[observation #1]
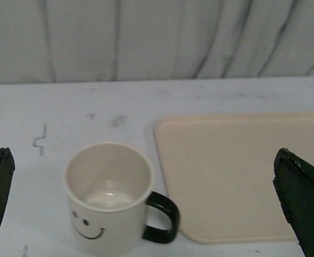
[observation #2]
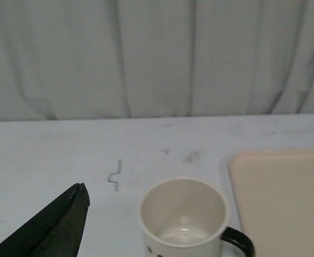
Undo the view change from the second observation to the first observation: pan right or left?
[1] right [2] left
[2] left
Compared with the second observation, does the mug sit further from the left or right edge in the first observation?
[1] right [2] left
[1] right
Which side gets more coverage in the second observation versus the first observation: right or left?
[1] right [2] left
[2] left
